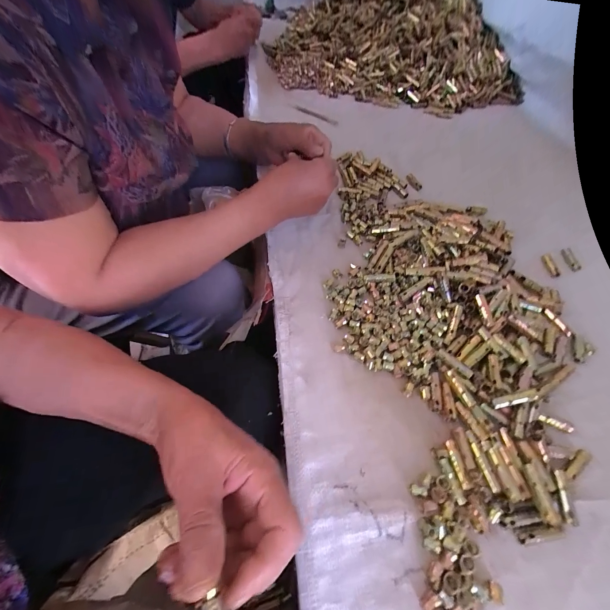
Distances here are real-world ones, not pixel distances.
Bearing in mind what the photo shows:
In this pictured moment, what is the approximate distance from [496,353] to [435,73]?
85.4 centimetres

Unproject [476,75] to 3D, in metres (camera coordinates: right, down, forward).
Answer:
(0.478, -0.639, 0.789)

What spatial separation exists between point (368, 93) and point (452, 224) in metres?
0.601

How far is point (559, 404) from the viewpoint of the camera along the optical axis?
12.43 inches

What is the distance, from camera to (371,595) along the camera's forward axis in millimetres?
220

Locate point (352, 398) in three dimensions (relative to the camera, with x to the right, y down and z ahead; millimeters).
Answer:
(51, 102, 310)

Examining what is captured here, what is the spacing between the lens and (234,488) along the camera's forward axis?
0.577 ft

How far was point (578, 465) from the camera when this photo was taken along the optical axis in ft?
0.902

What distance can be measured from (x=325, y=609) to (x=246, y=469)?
0.139m

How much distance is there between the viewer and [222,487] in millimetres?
177

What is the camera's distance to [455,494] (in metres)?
0.253

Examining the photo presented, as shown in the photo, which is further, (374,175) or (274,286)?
(374,175)

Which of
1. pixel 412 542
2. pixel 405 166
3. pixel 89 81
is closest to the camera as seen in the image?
pixel 412 542

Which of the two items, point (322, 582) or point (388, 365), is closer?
point (322, 582)

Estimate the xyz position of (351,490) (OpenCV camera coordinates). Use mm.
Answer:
(42, 167, 256)

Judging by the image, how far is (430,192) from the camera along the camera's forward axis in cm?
64.4

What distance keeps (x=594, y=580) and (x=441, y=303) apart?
0.272m

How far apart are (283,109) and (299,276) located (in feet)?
2.421

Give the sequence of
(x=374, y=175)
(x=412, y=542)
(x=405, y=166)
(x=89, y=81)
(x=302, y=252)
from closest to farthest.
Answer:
(x=412, y=542)
(x=89, y=81)
(x=302, y=252)
(x=374, y=175)
(x=405, y=166)

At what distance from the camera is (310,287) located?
1.225 feet

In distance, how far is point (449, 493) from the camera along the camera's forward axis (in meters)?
0.253

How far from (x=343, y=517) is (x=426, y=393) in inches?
5.71
